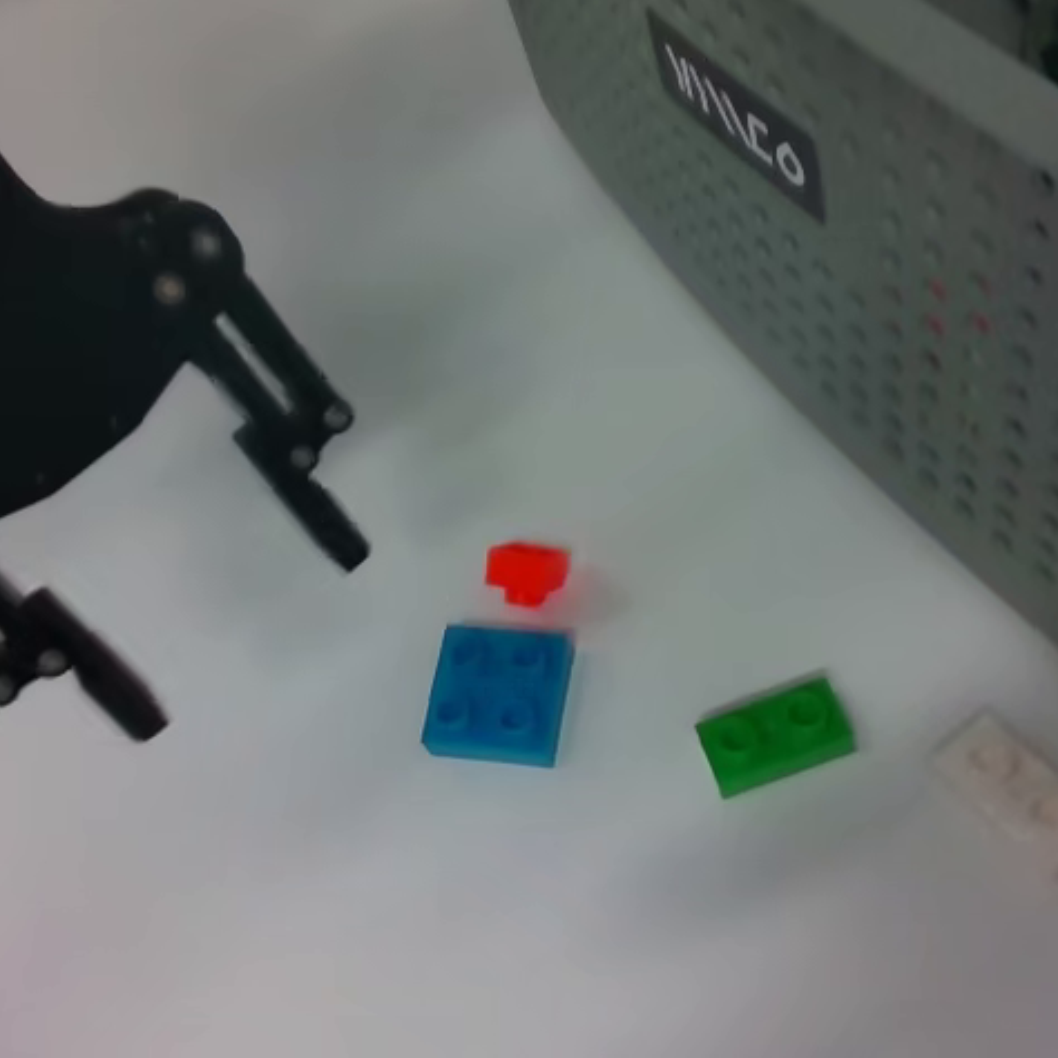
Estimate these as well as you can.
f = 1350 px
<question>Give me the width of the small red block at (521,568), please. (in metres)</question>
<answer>0.020 m</answer>
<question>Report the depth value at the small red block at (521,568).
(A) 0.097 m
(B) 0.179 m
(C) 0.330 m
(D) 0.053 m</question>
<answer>C</answer>
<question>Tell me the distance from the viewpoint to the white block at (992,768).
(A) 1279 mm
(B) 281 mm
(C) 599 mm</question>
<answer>B</answer>
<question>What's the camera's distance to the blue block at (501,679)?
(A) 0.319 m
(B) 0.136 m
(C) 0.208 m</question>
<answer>A</answer>
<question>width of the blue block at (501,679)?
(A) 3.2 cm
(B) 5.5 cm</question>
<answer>A</answer>
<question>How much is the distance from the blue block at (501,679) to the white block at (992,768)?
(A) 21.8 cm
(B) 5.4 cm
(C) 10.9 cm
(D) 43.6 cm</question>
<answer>C</answer>
